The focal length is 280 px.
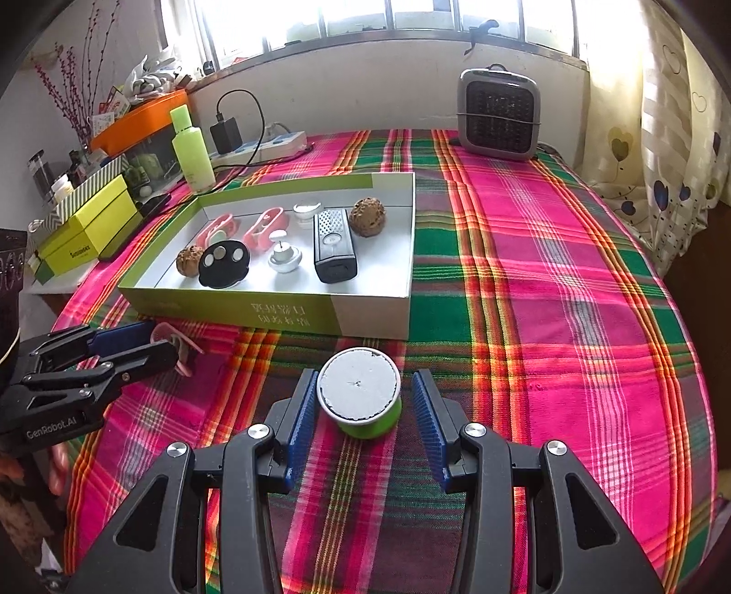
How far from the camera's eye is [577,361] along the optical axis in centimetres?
12.7

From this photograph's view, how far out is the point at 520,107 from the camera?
25.5cm

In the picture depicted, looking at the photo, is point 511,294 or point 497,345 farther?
point 511,294

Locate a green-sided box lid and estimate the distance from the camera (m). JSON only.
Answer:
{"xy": [370, 315], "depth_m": 0.143}

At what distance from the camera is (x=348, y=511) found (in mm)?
100

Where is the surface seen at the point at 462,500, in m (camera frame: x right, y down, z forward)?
(0.043, 0.085, 0.096)

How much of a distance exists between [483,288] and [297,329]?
4.74 inches

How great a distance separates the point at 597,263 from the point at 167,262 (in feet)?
1.319

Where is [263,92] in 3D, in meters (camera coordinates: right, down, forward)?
(-0.228, -0.491, 0.478)

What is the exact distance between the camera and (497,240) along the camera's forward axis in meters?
0.203

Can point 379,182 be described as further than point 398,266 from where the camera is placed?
Yes

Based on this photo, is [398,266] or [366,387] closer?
[366,387]

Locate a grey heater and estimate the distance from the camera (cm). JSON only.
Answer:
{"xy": [498, 112], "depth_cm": 27.4}

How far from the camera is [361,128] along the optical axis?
530mm

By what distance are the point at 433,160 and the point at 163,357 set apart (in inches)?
14.42

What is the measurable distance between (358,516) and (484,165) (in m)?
0.387

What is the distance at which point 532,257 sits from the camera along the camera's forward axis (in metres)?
0.188

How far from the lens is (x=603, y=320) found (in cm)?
14.0

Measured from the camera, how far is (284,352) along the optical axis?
15.9 centimetres
